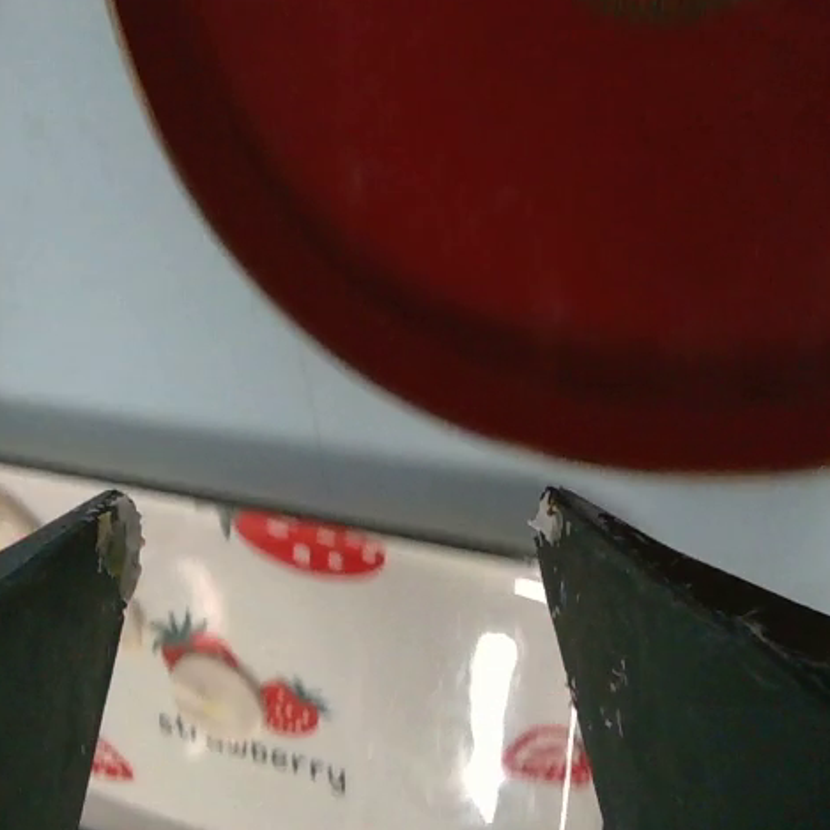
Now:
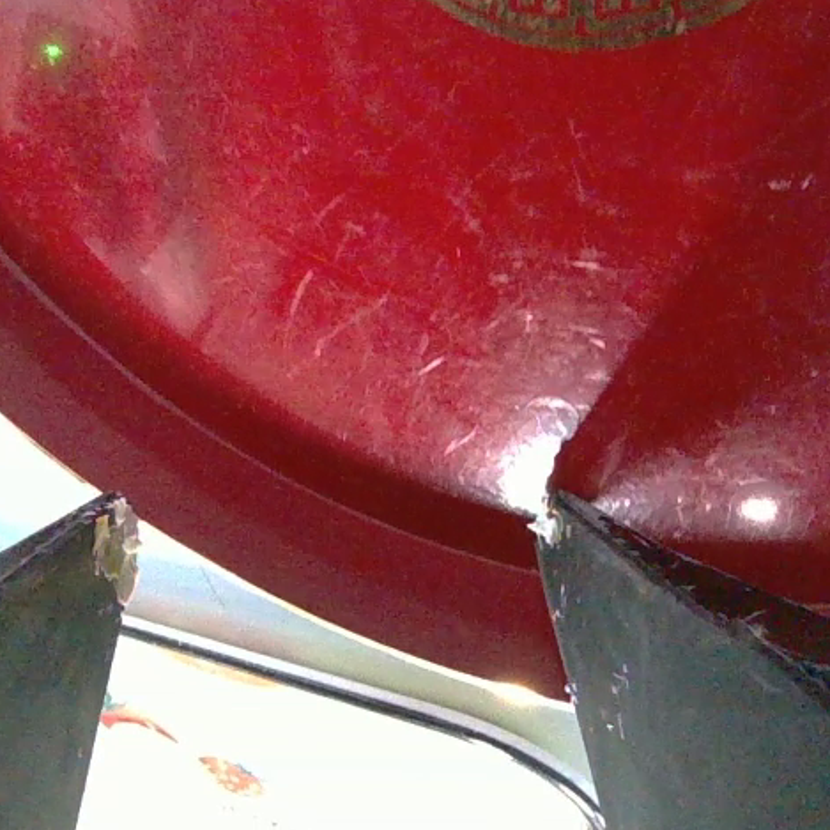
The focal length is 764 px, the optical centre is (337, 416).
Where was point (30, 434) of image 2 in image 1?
[261, 274]
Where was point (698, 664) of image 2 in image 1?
on the gripper
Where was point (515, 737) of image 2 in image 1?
hidden
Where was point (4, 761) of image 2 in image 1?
on the gripper
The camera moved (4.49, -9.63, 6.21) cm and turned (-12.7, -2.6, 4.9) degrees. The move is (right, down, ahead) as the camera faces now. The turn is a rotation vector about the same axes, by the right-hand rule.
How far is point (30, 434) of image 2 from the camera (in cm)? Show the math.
In image 1: (261, 274)
Lens distortion: small
Without the rotation = (261, 274) rotated by (12.7, 2.6, -4.9) degrees = (272, 95)
Disparity in y = 95 - 434 = -339 px
Pixels from centre = 95 - 416 = -321 px
Depth = (focal length × move down - pixels from centre × move ahead) / disparity = (764 × (-9.63) - (-321) × 6.21) / (-339) = (-7357.32 - (-1993.41)) / (-339) = -5363.91 / (-339) = 15.8 cm
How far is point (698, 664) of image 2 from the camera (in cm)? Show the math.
In image 1: it moves with the camera, so can't triangulate
Estimated depth ≈ 8.3 cm
